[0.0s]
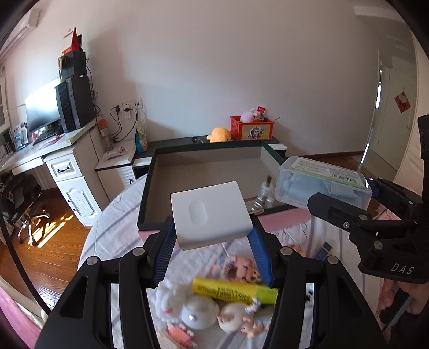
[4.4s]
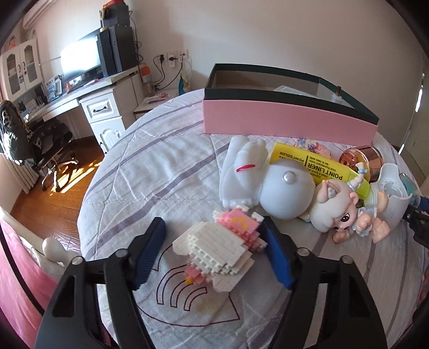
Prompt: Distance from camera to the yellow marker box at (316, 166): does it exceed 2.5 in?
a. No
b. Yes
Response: b. Yes

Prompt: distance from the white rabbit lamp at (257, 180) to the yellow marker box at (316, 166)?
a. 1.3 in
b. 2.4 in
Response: b. 2.4 in

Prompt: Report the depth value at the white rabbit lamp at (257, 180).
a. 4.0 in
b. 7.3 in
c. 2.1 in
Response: a. 4.0 in

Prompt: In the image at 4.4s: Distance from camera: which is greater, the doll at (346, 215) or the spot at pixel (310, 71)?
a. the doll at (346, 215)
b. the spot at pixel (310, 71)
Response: b. the spot at pixel (310, 71)

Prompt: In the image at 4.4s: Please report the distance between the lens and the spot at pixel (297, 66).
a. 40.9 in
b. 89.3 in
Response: a. 40.9 in

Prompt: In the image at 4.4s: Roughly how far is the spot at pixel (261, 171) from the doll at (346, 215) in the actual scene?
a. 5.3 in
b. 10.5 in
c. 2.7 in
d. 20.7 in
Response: c. 2.7 in

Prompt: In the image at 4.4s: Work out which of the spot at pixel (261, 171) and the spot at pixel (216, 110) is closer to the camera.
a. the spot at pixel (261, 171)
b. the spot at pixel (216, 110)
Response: a. the spot at pixel (261, 171)

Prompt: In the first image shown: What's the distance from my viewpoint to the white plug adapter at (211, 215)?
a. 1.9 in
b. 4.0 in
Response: b. 4.0 in

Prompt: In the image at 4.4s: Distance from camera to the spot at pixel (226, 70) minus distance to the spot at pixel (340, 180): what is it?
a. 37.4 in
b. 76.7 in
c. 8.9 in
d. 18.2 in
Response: c. 8.9 in

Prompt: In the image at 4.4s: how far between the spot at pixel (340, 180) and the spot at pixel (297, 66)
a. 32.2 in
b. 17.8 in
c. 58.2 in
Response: c. 58.2 in

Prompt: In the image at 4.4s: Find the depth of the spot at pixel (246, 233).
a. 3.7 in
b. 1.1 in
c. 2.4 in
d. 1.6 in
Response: a. 3.7 in

